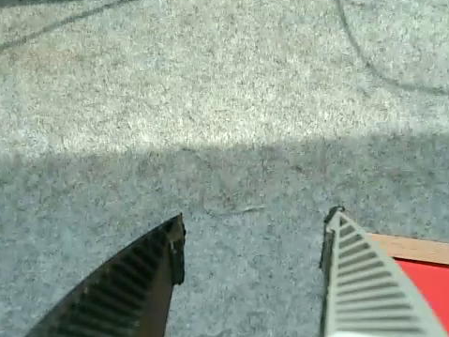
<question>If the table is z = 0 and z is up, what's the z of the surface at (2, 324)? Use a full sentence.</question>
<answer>Relative to the table, the height of the surface at (2, 324) is 0 millimetres.</answer>
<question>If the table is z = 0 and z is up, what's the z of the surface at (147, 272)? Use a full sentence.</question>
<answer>Relative to the table, the height of the surface at (147, 272) is 102 millimetres.</answer>
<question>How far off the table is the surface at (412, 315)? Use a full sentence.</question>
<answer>The surface at (412, 315) is 122 millimetres above the table.</answer>
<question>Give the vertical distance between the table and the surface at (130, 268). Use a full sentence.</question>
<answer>The surface at (130, 268) is 102 millimetres above the table.</answer>
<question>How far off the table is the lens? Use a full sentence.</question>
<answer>The lens's height over the table is 209 millimetres.</answer>
